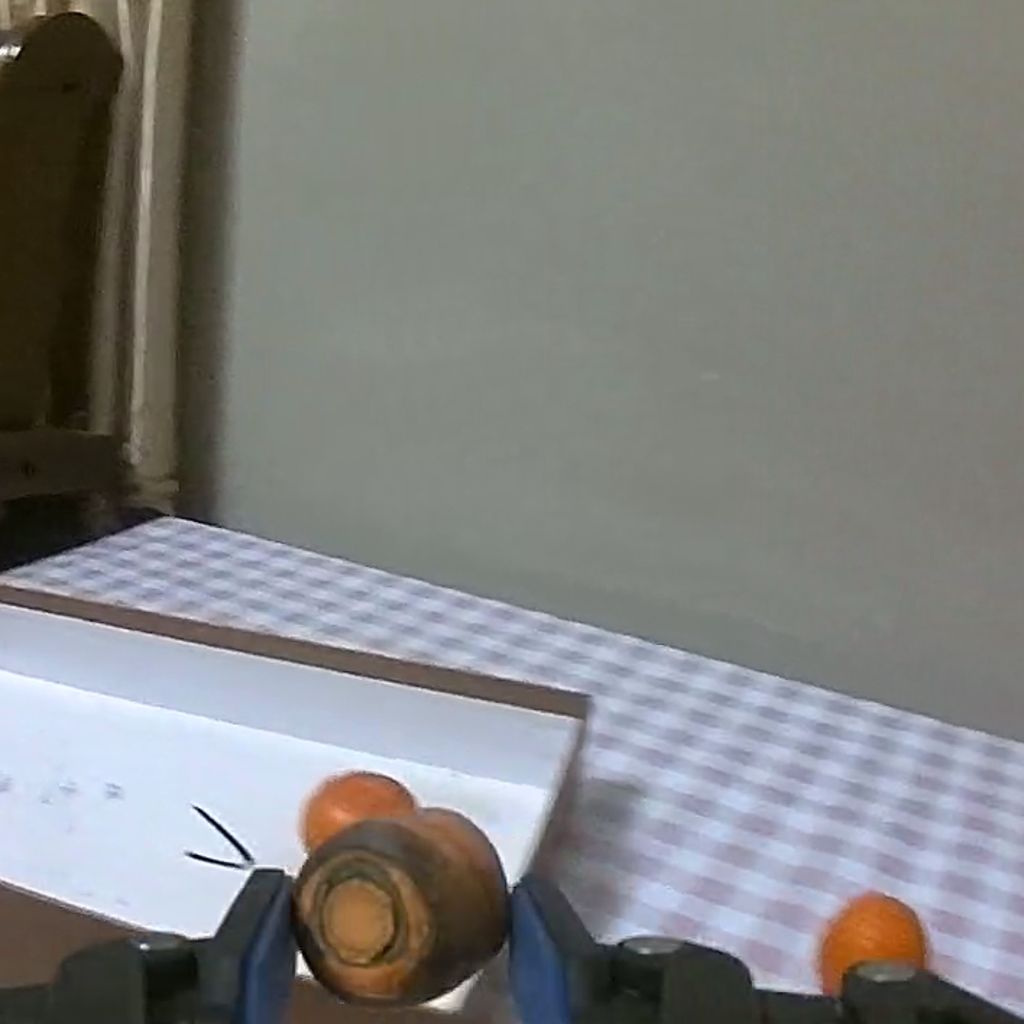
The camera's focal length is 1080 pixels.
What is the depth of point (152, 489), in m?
0.84
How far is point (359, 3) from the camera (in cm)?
68.3
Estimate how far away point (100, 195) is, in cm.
77.6
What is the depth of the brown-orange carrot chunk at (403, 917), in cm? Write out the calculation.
Physical size ≈ 2.5 cm
Endpoints: (383, 814), (421, 1004)
Size in pixels = √((421 − 383)² + (1004 − 814)²) = 194 px
Distance from the camera = focal length × physical size / size in pixels = 1080 × 2.5 / 194 = 13.9 cm
